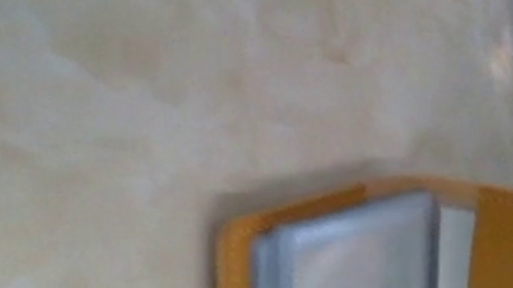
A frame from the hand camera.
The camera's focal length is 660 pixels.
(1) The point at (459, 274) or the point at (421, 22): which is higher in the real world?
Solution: The point at (459, 274)
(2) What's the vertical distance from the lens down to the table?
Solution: 13.4 cm
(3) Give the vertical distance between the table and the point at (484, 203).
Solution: 3.3 cm
